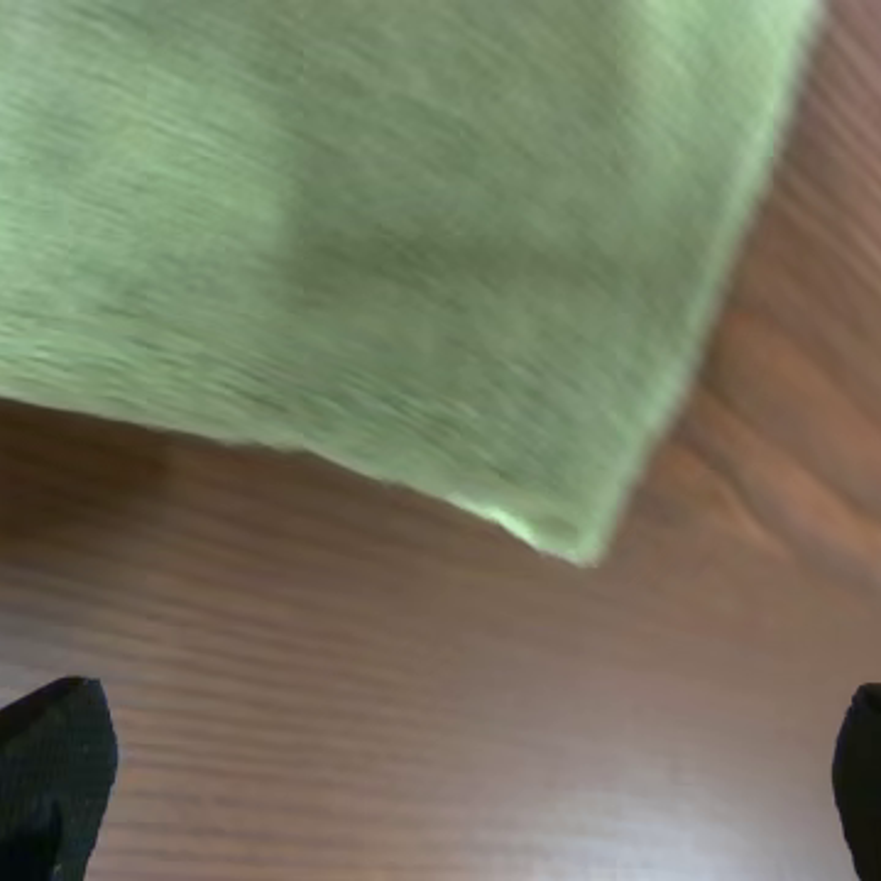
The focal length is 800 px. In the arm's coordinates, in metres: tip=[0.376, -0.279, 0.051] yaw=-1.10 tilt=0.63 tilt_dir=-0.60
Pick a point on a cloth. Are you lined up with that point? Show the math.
Cloth: pixel (338, 228)
Where the gripper would land if it went straight down: (287, 579)
Gap right in the image ≈ 0.010 m
Gap up in the image ≈ 0.062 m
Image right, in the arm's axes = (cos(yaw), sin(yaw)) = (cos(-1.10), sin(-1.10)) = (0.454, -0.891)
Image up, in the arm's axes = (-sin(yaw), cos(yaw)) = (0.891, 0.454)
Move = gap right × image right + gap up × image up = 0.010 × (0.454, -0.891) + 0.062 × (0.891, 0.454) = (0.060, 0.019) m
New position = tip + move = (0.376, -0.279) + (0.060, 0.019) = (0.436, -0.260) m
Distance to move = √(0.060² + 0.019²) = 0.063 m
Lined up (within 0.02 m)? 0.063 ≥ 0.02, so no
